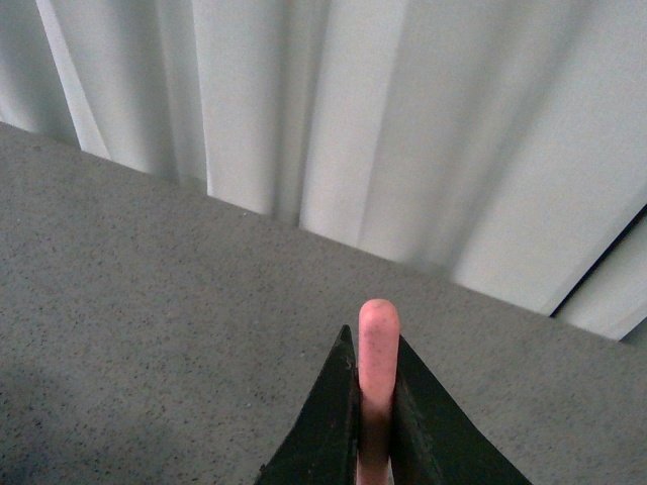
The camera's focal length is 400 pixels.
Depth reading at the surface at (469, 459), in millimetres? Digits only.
60

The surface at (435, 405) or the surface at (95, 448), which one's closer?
surface at (435, 405)

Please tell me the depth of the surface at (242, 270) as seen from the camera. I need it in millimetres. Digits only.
432

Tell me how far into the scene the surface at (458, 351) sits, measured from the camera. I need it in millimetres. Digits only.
394

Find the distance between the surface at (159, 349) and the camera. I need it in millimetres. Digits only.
352

